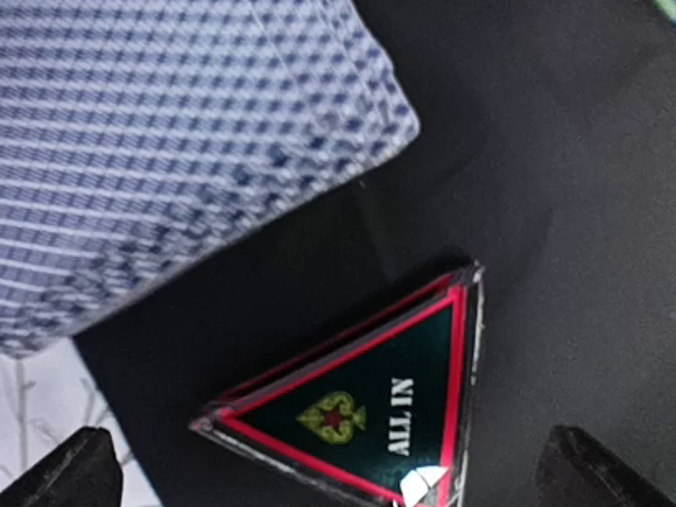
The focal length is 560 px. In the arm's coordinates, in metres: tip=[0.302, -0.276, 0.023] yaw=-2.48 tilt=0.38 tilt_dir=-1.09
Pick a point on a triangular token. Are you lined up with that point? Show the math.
Triangular token: pixel (362, 417)
Where the gripper would land: (323, 415)
Gap right in the image ≈ 0.009 m
Gap up in the image ≈ -0.002 m
Image right, in the arm's axes = (cos(yaw), sin(yaw)) = (cos(-2.48), sin(-2.48)) = (-0.789, -0.614)
Image up, in the arm's axes = (-sin(yaw), cos(yaw)) = (0.614, -0.789)
Move = gap right · image right + gap up · image up = 0.009 · (-0.789, -0.614) + (-0.002) · (0.614, -0.789) = (-0.008, -0.004) m
New position = tip + move = (0.302, -0.276) + (-0.008, -0.004) = (0.294, -0.280) m
Length of the move = √((-0.008)² + (-0.004)²) = 0.009 m
Lined up (within 0.02 m)? 0.009 < 0.02, so yes
